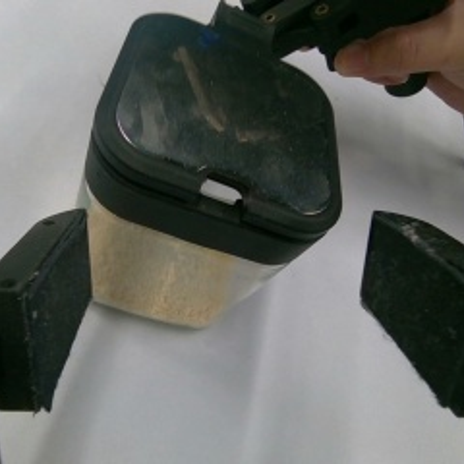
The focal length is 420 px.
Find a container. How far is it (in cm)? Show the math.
Pixel: (211, 198)
Opposite edges: (91, 144), (335, 221)
Apparent size = sqrt((335 - 91)^2 + (221 - 144)^2) = 256 px
Actual size: about 7.2 cm
Depth = focal length * actual size / apparent size = 420 * 7.2 / 256 = 11.8 cm
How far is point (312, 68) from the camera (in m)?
0.319
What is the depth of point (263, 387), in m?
0.180
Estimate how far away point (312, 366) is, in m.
0.194
